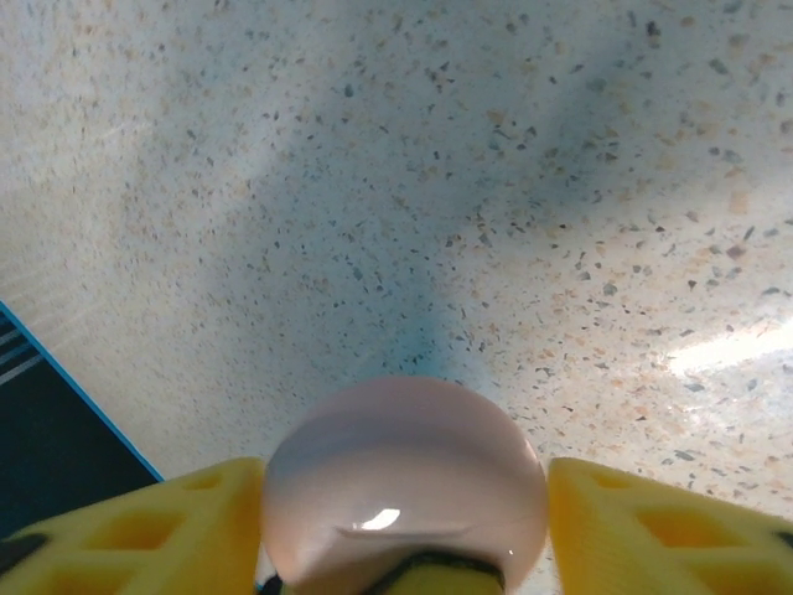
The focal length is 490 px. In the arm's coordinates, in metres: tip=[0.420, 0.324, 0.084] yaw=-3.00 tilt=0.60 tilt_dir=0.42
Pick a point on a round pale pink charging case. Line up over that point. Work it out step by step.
Round pale pink charging case: pixel (400, 467)
Where the gripper would land: (405, 482)
Error right in the image ~ 0.004 m
Error up in the image ~ 0.017 m
Image right, in the arm's axes = (cos(yaw), sin(yaw)) = (cos(-3.00), sin(-3.00)) = (-0.990, -0.141)
Image up, in the arm's axes = (-sin(yaw), cos(yaw)) = (0.141, -0.990)
Move = error right * image right + error up * image up = 0.004 * (-0.990, -0.141) + 0.017 * (0.141, -0.990) = (-0.002, -0.017) m
New position = tip + move = (0.420, 0.324) + (-0.002, -0.017) = (0.418, 0.307) m
Distance to move = sqrt((-0.002)**2 + (-0.017)**2) = 0.017 m
Already lined up (within 0.02 m)? 0.017 < 0.02, so yes
